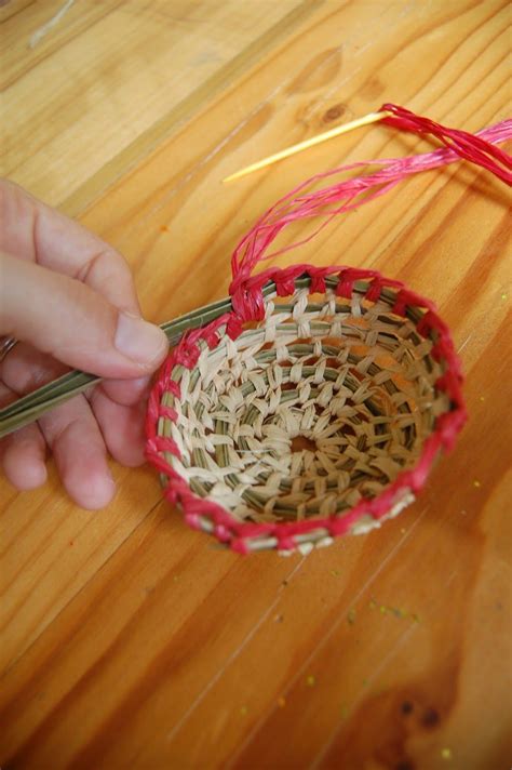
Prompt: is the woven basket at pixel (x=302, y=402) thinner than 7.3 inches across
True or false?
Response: True

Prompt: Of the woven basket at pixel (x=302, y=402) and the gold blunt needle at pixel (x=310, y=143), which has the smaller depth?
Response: The nearer one is the woven basket.

